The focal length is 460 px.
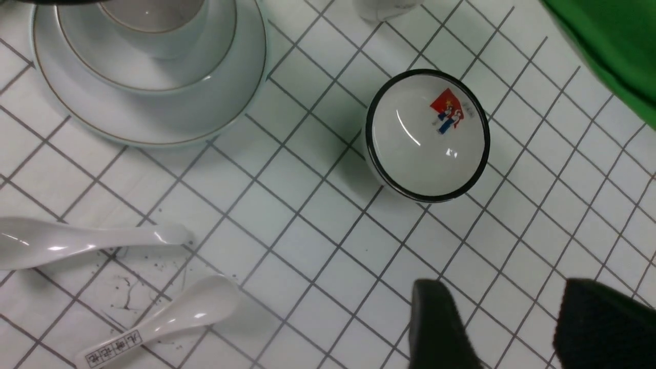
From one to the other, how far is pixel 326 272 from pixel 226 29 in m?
0.218

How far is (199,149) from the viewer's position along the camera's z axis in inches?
15.53

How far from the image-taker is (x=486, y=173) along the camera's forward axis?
46.8 cm

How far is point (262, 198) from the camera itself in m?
0.404

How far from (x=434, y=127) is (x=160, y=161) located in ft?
0.803

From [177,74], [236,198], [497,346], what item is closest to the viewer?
[177,74]

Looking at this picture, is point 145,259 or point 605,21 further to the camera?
point 605,21

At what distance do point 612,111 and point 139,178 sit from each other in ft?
1.619

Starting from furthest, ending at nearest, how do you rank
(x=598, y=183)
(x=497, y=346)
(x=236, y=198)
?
(x=598, y=183)
(x=497, y=346)
(x=236, y=198)

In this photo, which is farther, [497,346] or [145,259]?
[497,346]

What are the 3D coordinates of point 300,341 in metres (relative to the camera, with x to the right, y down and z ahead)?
(-0.031, 0.128, 0.400)

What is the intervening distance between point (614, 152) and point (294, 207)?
0.363m

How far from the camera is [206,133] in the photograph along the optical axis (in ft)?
1.255

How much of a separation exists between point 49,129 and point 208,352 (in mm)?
216

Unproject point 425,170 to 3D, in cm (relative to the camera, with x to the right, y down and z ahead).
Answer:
(8.0, -2.0, 41.9)

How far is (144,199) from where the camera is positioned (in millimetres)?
379

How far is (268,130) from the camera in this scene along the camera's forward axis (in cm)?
41.2

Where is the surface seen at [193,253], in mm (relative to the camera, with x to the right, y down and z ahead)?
(-118, 50, 384)

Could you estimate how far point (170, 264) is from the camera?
37.9 cm

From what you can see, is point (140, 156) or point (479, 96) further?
point (479, 96)

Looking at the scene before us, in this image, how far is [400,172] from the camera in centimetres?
40.9

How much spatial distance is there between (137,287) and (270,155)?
15.3 centimetres

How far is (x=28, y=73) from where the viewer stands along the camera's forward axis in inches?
14.41
